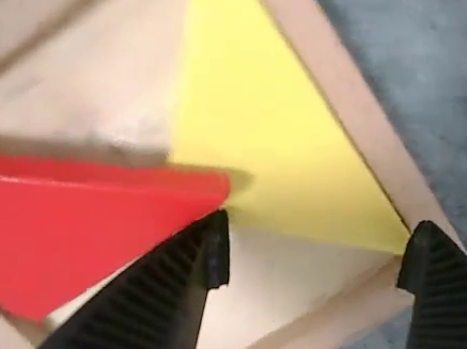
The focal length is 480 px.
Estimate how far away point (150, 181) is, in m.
0.115
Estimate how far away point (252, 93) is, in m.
0.116
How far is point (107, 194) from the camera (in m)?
0.113
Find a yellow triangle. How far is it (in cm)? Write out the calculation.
Pixel: (253, 119)
Endpoints: (177, 163), (309, 79)
Size in the image = sqrt((309 - 177)^2 + (163 - 79)^2) = 156 px
Actual size: about 3.9 cm
Distance from the camera = focal length * actual size / size in the image = 480 * 3.9 / 156 = 12.0 cm
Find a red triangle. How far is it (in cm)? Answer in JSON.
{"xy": [28, 231], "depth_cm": 11.7}
